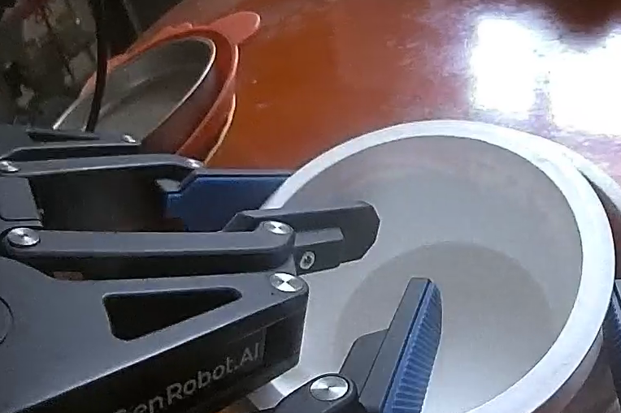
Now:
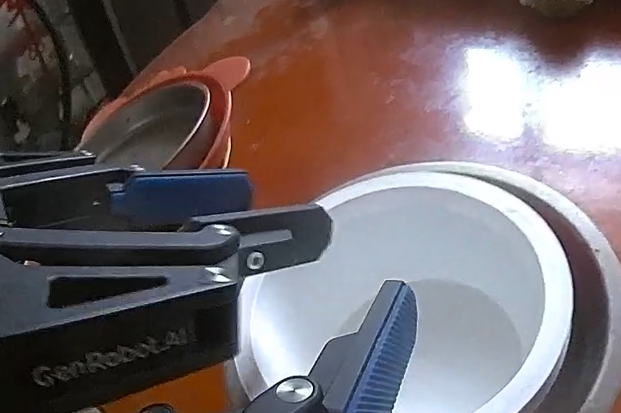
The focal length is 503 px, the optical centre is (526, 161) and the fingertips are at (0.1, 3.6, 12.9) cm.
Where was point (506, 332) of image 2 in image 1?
[535, 309]
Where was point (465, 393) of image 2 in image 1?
[485, 377]
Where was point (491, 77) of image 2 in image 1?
[511, 44]
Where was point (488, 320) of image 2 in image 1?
[510, 298]
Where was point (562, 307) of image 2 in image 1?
[600, 281]
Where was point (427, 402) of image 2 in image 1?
[445, 389]
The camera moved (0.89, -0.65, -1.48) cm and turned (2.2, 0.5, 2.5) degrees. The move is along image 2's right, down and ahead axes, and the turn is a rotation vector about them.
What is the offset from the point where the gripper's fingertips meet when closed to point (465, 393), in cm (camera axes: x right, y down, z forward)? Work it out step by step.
Same point in image 1: (485, 377)
Lens distortion: too large to triangulate
Estimated depth ≈ 15.4 cm
Right of the camera ≈ -2.1 cm
Down from the camera ≈ 7.8 cm
From the fingertips = (right, down, depth) - fingertips = (-2.1, 7.8, 15.4) - (0.1, 3.6, 12.9) = (-2.2, 4.2, 2.5) cm
Between the fingers? no
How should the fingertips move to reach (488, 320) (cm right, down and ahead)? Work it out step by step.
Same point in image 1: (510, 298)
Lens distortion: small
Corrected for the turn = (510, 298) rotated by (-2.2, -0.5, -2.5) degrees = (512, 320)
Shift in x = 512 - 488 = 24 px
Pixels from centre = 512 - 526 = -14 px
Depth = (focal length × move right - pixels from centre × move ahead) / shift = (503 × 0.89 - (-14) × (-1.48)) / 24 = (447.67 - 20.72) / 24 = 426.95 / 24 = 17.8 cm
Right of the camera ≈ -1.4 cm
Down from the camera ≈ 5.8 cm
From the fingertips = (right, down, depth) - fingertips = (-1.4, 5.8, 17.8) - (0.1, 3.6, 12.9) = (-1.5, 2.2, 4.9) cm
Between the fingers? no
